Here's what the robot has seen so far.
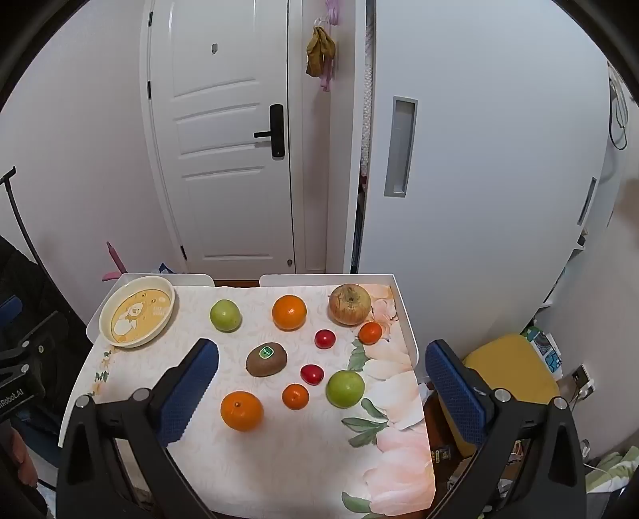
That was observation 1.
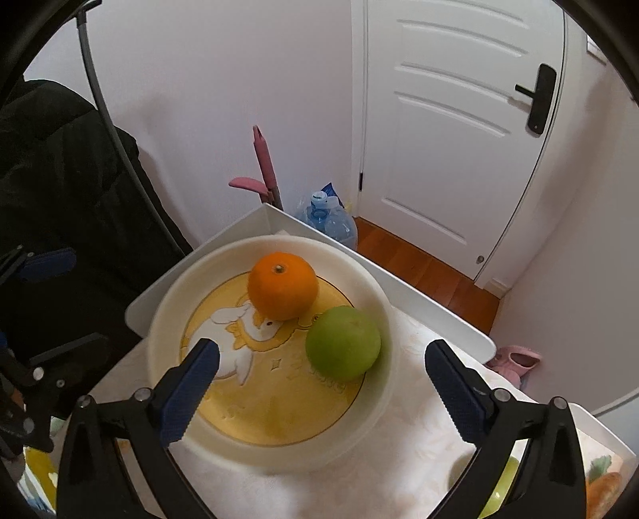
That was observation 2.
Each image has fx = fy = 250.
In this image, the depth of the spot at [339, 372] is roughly 151 mm.
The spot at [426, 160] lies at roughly 893 mm from the camera.
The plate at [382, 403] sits 138 mm from the camera.
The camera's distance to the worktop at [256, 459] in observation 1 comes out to 242 mm.
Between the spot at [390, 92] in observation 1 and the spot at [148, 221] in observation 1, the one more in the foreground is the spot at [390, 92] in observation 1.
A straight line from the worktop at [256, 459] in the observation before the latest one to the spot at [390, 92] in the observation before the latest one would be 594 mm long.
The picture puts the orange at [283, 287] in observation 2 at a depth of 179 mm.
